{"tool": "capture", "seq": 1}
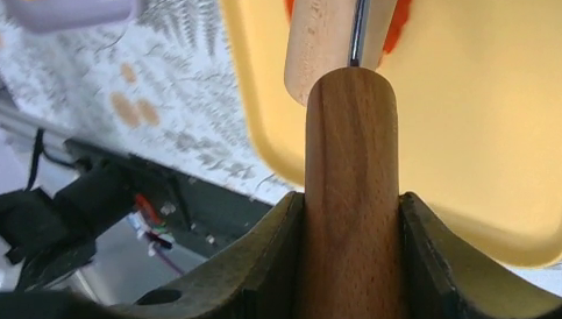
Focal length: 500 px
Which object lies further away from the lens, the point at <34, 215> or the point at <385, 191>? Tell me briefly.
The point at <34, 215> sits farther back.
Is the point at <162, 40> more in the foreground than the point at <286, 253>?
no
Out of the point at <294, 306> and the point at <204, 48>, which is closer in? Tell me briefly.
The point at <294, 306>, it seems.
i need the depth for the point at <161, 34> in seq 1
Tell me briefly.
It's 39.5 cm away.
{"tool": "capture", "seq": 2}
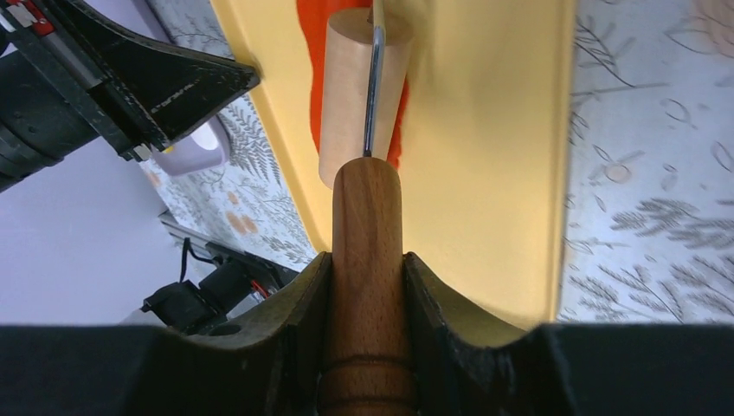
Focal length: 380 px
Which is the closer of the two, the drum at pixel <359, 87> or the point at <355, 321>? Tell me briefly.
It looks like the point at <355, 321> is nearer.
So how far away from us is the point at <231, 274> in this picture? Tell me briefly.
About 55.1 cm from the camera.
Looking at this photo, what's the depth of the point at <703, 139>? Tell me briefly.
The depth is 14.0 cm.
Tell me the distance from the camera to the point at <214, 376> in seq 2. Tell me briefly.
I'd say 4.2 cm.
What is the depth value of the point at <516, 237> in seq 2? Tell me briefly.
22.0 cm from the camera.
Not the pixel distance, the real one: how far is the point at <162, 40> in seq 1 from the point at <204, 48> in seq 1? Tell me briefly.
I'd say 4.6 cm.
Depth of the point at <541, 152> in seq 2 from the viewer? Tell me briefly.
Close to 18.0 cm.
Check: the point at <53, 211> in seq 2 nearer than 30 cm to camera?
no
